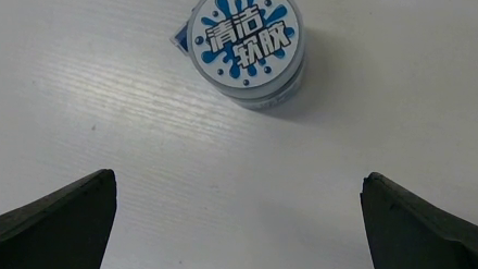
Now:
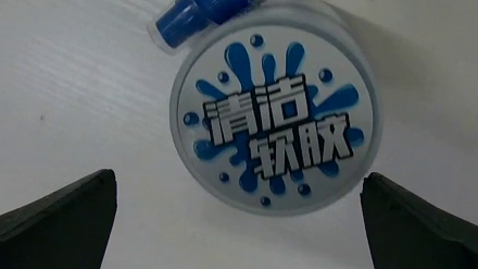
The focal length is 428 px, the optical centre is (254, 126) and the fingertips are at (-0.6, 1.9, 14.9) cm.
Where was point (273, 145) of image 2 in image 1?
[246, 46]
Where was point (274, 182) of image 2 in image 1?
[249, 69]
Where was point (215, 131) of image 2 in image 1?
[213, 44]
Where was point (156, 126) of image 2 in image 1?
[173, 119]
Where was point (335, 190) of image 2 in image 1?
[285, 66]
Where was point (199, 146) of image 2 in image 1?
[204, 55]
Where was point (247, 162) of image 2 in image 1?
[232, 59]
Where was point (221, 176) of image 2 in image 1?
[218, 72]
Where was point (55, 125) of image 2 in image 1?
[103, 132]
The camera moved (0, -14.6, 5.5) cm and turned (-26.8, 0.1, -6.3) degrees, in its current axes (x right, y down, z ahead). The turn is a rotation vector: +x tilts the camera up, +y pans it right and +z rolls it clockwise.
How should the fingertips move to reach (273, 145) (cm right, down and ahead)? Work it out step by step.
Match in image 1: (246, 46)
Lens distortion: small
Without the rotation = (246, 46) rotated by (26.8, -0.1, 6.3) degrees = (267, -201)
Disparity in y = -201 - 145 = -346 px
Pixels from centre = -201 - 126 = -327 px
Depth = (focal length * move down - pixels from centre * move ahead) / disparity = (428 * (-14.6) - (-327) * 5.5) / (-346) = (-6248.8 - (-1798.5)) / (-346) = -4450.3 / (-346) = 12.9 cm
Right of the camera = (x - centre x) * depth / focal length = (273 - 254) * 12.9 / 428 = 0.6 cm
Down from the camera = (y - centre y) * depth / focal length = (145 - 126) * 12.9 / 428 = 0.6 cm
From the fingertips = (right, down, depth) - fingertips = (0.6, 0.6, 12.9) - (-0.6, 1.9, 14.9) = (1.2, -1.3, -2.0) cm
Would the fingertips close on that exact spot? no
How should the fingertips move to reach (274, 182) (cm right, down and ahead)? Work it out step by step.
Match in image 1: (249, 69)
Lens distortion: small
Without the rotation = (249, 69) rotated by (26.8, -0.1, 6.3) degrees = (267, -167)
Disparity in y = -167 - 182 = -349 px
Pixels from centre = -167 - 126 = -293 px
Depth = (focal length * move down - pixels from centre * move ahead) / disparity = (428 * (-14.6) - (-293) * 5.5) / (-349) = (-6248.8 - (-1611.5)) / (-349) = -4637.3 / (-349) = 13.3 cm
Right of the camera = (x - centre x) * depth / focal length = (274 - 254) * 13.3 / 428 = 0.6 cm
Down from the camera = (y - centre y) * depth / focal length = (182 - 126) * 13.3 / 428 = 1.7 cm
From the fingertips = (right, down, depth) - fingertips = (0.6, 1.7, 13.3) - (-0.6, 1.9, 14.9) = (1.2, -0.2, -1.6) cm
Would the fingertips close on that exact spot? maybe
